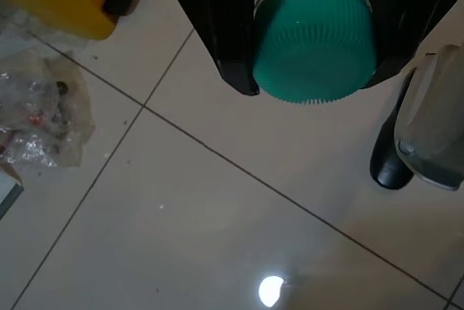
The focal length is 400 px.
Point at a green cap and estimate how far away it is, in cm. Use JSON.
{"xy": [315, 42], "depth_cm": 7.9}
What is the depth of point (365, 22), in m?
0.081
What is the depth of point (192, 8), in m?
0.073
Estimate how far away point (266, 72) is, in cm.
8.6
